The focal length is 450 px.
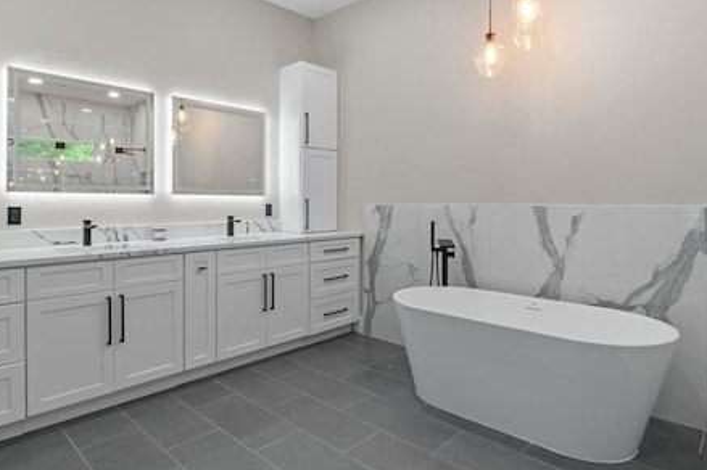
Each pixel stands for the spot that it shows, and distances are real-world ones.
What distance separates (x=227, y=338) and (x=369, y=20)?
2985 mm

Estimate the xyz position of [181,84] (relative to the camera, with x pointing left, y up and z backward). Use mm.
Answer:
(1390, 1212, -3498)

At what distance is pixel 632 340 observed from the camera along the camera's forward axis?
8.36ft

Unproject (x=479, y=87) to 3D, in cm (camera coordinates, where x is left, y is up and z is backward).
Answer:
(-92, 110, -339)

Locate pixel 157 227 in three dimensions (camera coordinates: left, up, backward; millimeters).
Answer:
(1480, 58, -3310)

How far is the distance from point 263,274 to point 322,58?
2379mm

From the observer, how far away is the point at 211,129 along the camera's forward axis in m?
3.70

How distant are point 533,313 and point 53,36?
3.58 meters

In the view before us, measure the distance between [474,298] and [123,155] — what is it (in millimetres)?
2674

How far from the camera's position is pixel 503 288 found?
10.8ft

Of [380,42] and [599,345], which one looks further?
[380,42]

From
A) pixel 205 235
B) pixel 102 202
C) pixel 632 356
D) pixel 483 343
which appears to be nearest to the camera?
pixel 632 356

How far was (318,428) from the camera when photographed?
242 centimetres

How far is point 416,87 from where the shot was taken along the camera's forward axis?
375cm

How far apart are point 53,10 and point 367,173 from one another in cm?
265

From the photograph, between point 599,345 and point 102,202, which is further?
point 102,202

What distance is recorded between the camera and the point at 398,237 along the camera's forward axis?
388cm

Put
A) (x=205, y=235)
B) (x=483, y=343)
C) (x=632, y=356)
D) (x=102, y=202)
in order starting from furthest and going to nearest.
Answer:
(x=205, y=235)
(x=102, y=202)
(x=483, y=343)
(x=632, y=356)

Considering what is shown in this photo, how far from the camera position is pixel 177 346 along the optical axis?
280 centimetres

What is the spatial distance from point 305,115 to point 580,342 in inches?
112

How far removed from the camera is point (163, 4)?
335cm

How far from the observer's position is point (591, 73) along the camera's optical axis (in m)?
2.89

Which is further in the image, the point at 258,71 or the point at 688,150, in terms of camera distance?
the point at 258,71
